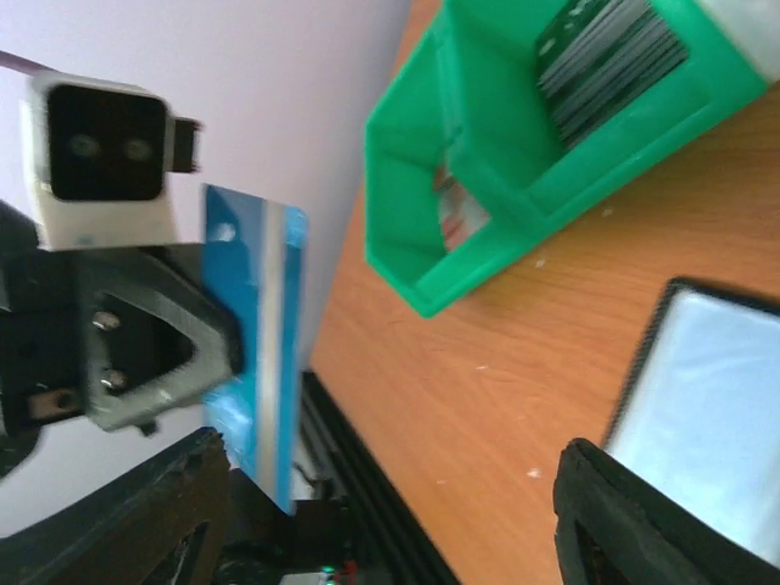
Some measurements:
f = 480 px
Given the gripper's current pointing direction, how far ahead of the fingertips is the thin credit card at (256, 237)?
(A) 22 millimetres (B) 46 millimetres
(B)
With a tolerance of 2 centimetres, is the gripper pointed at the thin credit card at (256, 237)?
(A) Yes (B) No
(B)
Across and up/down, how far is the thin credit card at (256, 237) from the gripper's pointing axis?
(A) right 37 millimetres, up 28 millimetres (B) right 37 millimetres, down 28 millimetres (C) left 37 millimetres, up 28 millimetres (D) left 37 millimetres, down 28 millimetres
(C)
